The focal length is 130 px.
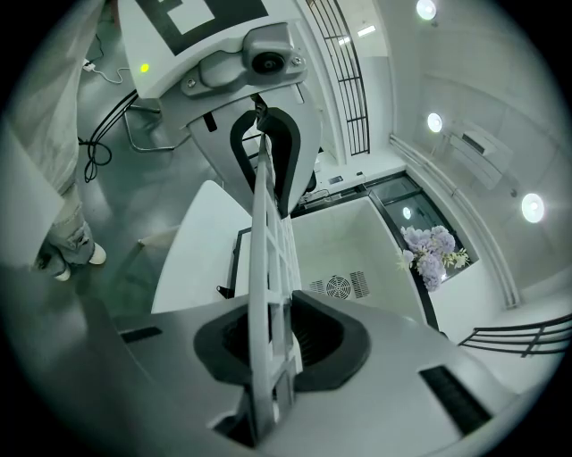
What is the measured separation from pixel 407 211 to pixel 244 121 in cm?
458.6

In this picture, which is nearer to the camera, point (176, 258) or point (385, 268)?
point (176, 258)

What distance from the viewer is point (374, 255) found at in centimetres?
37.4

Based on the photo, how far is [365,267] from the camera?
422 mm

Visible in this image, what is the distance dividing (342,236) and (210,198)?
476mm

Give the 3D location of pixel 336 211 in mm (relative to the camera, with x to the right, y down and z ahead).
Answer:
(148, -38, 378)

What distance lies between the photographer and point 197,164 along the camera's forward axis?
129.8 cm

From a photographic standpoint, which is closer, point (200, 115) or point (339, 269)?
point (200, 115)

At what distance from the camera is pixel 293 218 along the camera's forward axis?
15.64 inches

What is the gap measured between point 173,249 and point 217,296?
16.2 cm

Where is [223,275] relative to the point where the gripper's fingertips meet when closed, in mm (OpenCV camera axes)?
(-171, 93, 250)

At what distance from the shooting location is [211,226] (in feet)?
1.224

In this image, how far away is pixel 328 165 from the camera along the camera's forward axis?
471.5 cm

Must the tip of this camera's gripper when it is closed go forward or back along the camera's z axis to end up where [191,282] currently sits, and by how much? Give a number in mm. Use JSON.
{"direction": "forward", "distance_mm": 150}

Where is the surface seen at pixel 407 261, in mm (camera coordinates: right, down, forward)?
(218, 66, 189)

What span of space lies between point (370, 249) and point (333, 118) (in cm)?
459.8

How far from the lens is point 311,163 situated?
0.349 ft

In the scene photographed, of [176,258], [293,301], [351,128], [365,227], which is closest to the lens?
[293,301]

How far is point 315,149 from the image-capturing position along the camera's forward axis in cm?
10.1

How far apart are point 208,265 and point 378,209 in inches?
18.36

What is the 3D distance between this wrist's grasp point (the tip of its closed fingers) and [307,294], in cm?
2.6

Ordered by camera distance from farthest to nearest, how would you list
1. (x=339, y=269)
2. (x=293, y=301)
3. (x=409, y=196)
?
1. (x=409, y=196)
2. (x=339, y=269)
3. (x=293, y=301)

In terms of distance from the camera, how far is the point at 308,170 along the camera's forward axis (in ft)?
0.356

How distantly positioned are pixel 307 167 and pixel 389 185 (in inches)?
198.75

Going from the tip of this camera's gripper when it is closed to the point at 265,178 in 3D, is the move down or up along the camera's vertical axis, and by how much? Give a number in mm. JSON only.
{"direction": "up", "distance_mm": 91}

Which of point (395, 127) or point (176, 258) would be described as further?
point (395, 127)

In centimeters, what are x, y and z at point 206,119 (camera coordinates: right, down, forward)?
(-5.5, -7.4, 7.1)
